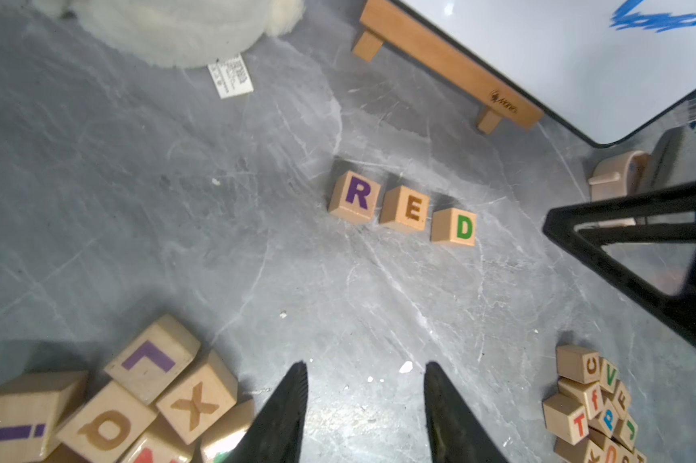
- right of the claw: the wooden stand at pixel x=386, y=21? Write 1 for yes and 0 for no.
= 1
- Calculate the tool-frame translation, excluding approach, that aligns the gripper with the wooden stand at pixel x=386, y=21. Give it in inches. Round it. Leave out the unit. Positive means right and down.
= [1, -5]
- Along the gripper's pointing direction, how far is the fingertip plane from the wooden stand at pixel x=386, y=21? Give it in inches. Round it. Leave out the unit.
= 7
